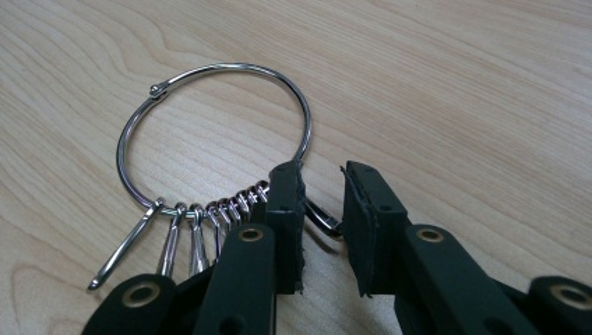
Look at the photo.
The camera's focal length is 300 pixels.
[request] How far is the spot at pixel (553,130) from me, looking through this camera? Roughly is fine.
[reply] 13 cm
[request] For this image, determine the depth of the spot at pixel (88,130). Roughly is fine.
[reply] 15 cm
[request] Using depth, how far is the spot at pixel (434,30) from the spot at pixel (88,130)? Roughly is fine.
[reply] 19 cm
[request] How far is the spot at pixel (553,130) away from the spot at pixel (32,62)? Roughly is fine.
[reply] 27 cm
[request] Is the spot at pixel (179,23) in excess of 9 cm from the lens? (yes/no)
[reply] Yes
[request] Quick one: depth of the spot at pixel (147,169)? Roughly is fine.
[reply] 13 cm
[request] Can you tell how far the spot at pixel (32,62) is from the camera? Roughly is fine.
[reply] 17 cm
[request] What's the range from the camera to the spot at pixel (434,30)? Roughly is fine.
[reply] 17 cm
